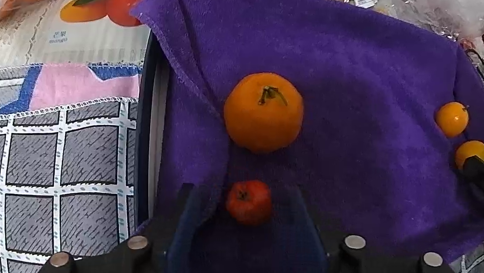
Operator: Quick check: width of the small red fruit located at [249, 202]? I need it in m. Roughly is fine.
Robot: approximately 0.02 metres
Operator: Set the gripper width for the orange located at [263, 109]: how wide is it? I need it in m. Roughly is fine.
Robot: approximately 0.04 metres
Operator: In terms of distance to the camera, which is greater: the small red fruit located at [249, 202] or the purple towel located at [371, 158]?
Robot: the purple towel
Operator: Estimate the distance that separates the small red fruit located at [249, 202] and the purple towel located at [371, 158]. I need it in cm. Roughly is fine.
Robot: approximately 10 centimetres
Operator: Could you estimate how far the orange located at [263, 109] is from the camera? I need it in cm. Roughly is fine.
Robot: approximately 13 centimetres
